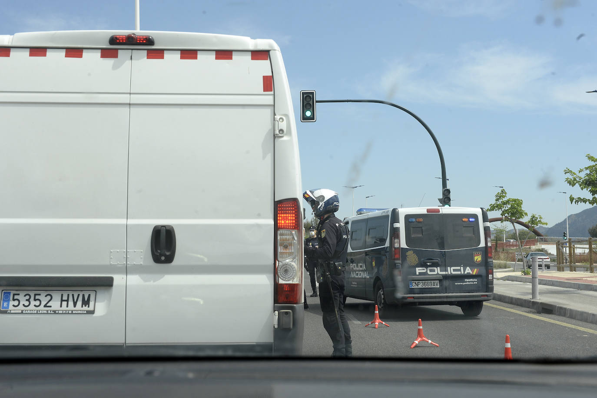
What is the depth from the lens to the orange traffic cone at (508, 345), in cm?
595.7
